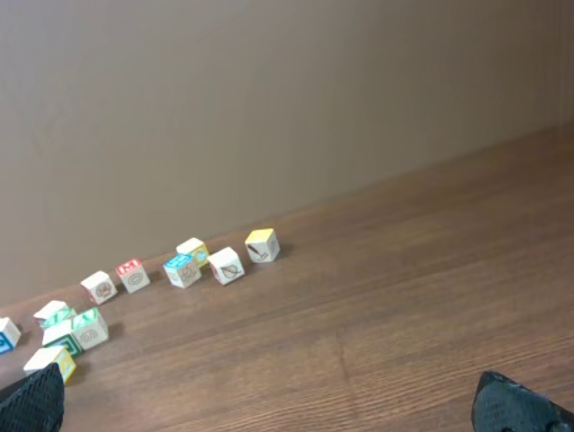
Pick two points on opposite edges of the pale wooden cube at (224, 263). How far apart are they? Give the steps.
Real size ≈ 3.9 cm
Opposite edges: (219, 251), (233, 280)
Size in the image = √((233 − 219)² + (280 − 251)²) = 32 px
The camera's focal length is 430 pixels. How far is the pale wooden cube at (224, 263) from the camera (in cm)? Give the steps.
Distance from the camera = focal length × real size ÷ size in the image = 430 × 3.9 ÷ 32 = 52.4 cm
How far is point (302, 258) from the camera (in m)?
0.511
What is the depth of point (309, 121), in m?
0.585
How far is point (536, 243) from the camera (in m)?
0.403
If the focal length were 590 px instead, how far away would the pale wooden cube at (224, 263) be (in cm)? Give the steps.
Distance from the camera = focal length × real size ÷ size in the image = 590 × 3.9 ÷ 32 = 71.9 cm
